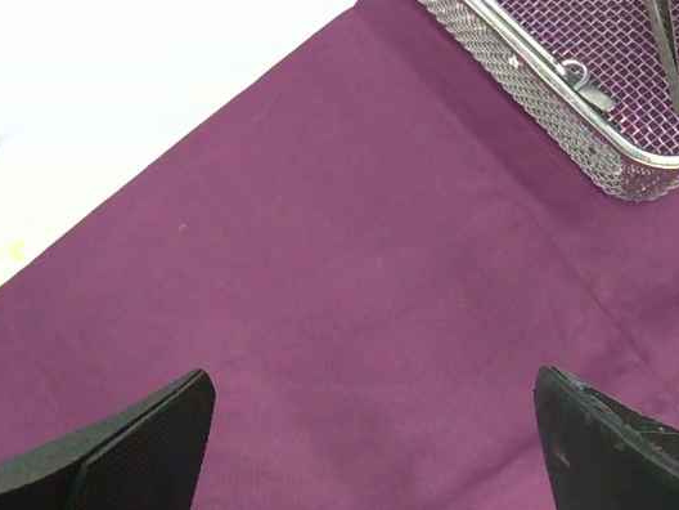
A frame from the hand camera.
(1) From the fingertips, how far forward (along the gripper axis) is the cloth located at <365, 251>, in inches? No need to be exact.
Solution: 7 inches
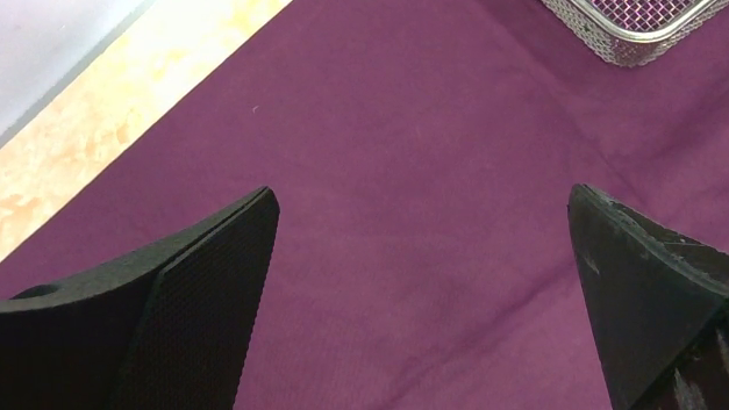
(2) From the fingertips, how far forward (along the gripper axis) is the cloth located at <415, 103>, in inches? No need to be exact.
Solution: 7 inches
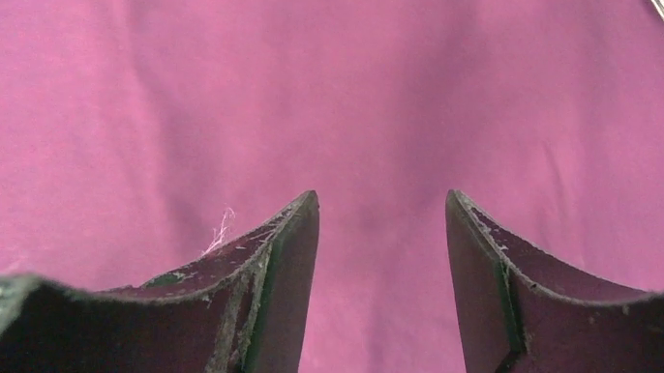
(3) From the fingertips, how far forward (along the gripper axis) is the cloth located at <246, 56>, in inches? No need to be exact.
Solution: 3 inches
